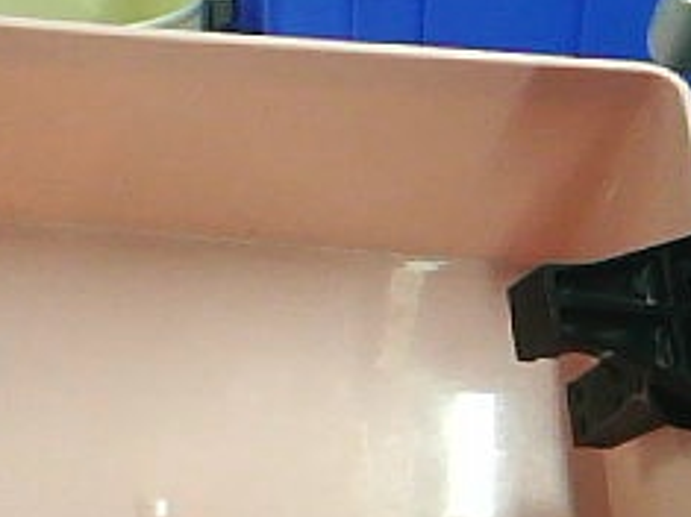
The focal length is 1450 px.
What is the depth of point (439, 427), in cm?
48.5
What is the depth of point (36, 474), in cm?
46.7
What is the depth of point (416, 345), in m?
0.507
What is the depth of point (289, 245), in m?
0.528
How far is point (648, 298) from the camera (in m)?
0.369
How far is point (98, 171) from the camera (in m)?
0.506
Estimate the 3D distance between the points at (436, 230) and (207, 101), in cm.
10.1
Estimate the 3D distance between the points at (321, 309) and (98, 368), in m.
0.082
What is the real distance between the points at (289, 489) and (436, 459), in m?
0.050
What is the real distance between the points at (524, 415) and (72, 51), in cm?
19.5
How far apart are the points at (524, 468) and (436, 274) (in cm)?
8.2
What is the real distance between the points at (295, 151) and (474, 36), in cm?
13.3
